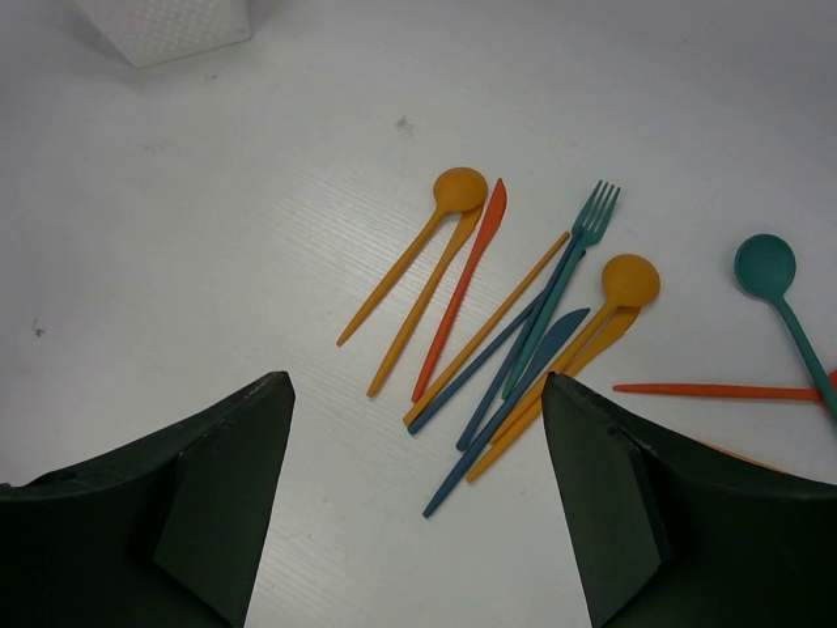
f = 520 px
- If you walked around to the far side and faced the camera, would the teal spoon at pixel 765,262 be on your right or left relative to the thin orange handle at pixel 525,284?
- left
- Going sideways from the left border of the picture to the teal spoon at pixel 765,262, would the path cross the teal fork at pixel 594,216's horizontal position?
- yes
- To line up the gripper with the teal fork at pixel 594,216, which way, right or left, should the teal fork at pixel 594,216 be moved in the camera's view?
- left
